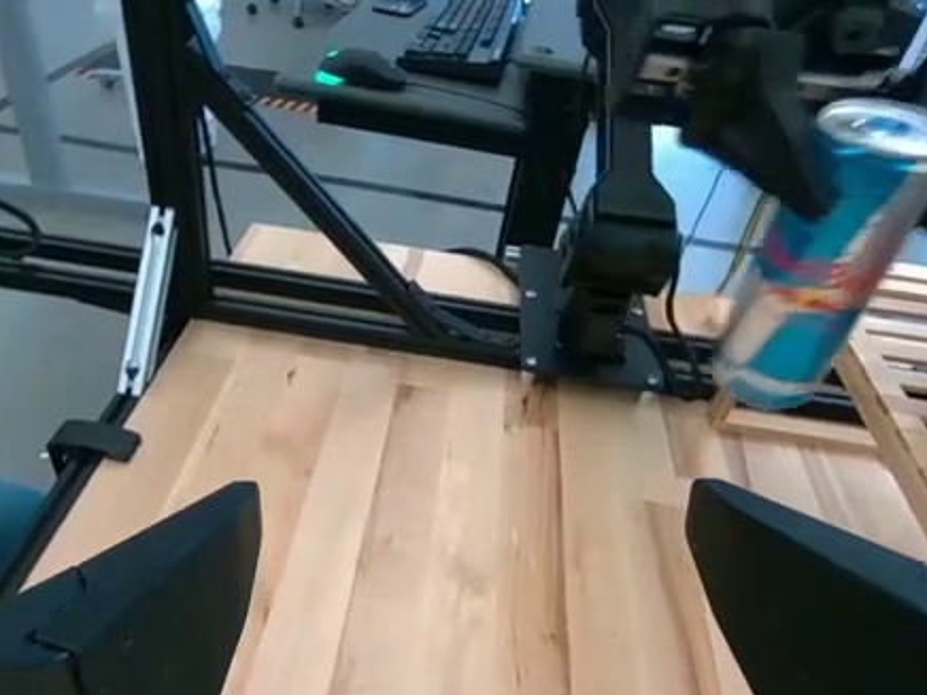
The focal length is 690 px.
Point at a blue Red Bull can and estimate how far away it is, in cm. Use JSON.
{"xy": [887, 141], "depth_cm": 26.1}
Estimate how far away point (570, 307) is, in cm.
59.1
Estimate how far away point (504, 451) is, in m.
0.54
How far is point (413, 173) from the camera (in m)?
2.75
